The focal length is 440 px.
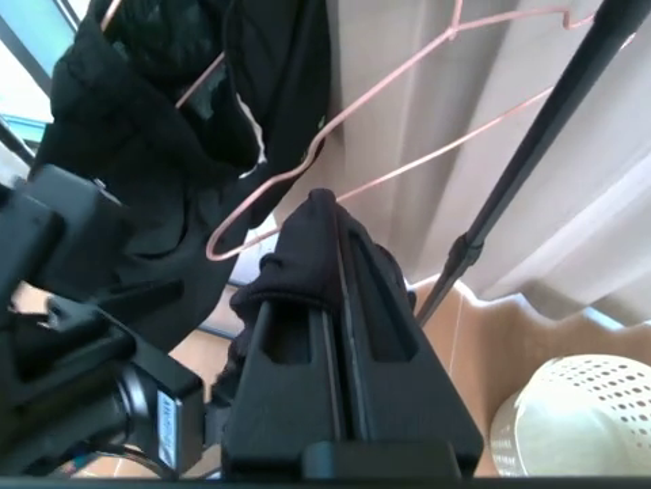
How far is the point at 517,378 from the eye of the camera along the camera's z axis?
47.12 inches

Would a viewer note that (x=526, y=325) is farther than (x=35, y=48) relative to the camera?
Yes

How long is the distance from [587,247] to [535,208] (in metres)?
0.172

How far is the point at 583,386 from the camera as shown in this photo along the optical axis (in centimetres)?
109.8

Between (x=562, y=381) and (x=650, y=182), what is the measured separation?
60.7 cm

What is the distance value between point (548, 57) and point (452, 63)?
4.50 inches

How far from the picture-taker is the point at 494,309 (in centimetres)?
127.0

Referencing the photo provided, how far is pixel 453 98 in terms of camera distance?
66.4cm

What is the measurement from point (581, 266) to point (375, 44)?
28.73 inches

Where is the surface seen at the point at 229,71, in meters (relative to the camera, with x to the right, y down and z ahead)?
(-0.097, -0.176, 0.439)

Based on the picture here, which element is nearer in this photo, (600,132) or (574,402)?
(600,132)

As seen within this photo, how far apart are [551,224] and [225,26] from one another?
75.6cm

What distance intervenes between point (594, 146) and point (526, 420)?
2.372 feet

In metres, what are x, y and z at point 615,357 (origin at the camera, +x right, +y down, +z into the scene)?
(0.615, 0.242, 0.985)

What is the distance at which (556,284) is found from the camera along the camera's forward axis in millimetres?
1138

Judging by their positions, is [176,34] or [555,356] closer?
[176,34]

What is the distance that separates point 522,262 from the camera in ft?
3.567

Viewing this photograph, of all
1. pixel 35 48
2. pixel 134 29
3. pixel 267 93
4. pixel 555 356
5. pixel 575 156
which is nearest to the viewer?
pixel 134 29

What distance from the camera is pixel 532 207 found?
0.877 m

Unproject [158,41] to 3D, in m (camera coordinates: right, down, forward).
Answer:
(-0.159, -0.192, 0.403)

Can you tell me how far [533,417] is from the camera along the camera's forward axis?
110.7cm

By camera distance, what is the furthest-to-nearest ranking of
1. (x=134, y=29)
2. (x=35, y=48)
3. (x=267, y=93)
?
(x=35, y=48) > (x=267, y=93) > (x=134, y=29)

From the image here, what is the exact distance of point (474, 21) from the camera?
0.529 m
